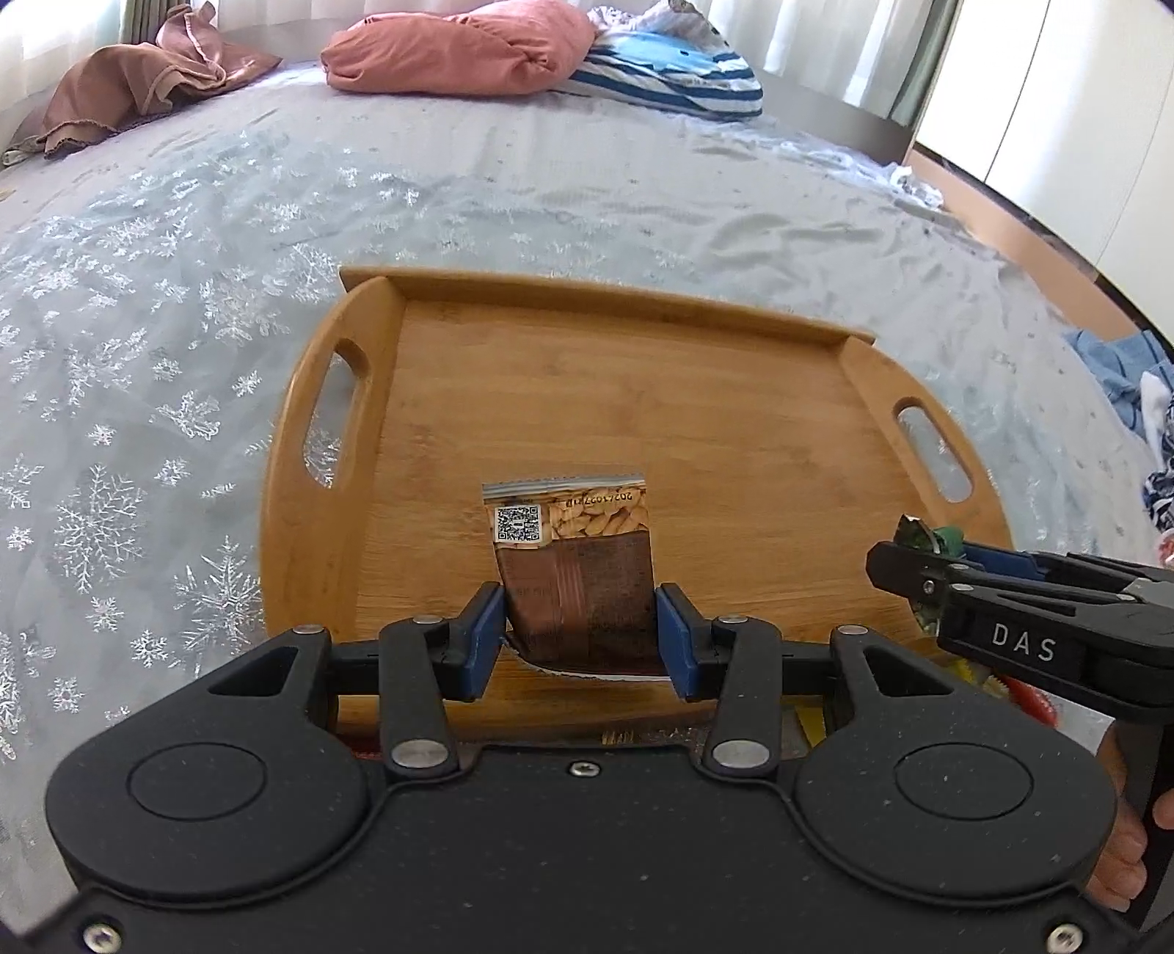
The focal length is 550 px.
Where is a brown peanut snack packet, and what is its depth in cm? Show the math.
Pixel: (577, 569)
Edge pixels: (563, 478), (584, 676)
Span in pixels = √((584 - 563)² + (676 - 478)²) = 199 px
True span ≈ 6.0 cm
Depth = focal length · true span / span in pixels = 550 · 6.0 / 199 = 16.6 cm
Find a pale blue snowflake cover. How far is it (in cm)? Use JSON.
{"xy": [147, 330], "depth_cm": 24.3}
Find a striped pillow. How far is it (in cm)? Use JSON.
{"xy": [668, 70], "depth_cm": 96.1}
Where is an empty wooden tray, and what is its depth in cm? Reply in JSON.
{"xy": [660, 396], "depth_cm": 28.8}
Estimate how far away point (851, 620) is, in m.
0.215
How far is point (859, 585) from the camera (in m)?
0.229
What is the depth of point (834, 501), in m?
0.264
